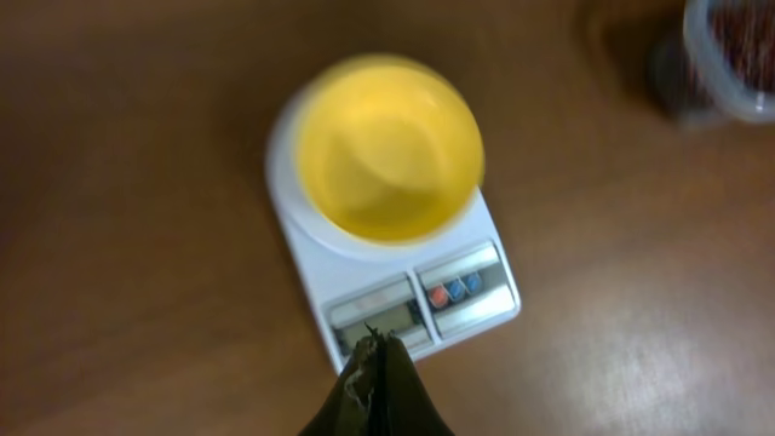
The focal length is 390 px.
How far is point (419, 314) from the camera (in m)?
0.30
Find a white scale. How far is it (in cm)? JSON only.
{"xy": [429, 291], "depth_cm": 30.0}
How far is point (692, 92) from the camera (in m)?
0.34
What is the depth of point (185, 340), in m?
0.29
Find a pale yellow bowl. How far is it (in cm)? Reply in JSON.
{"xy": [391, 155], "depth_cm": 29.0}
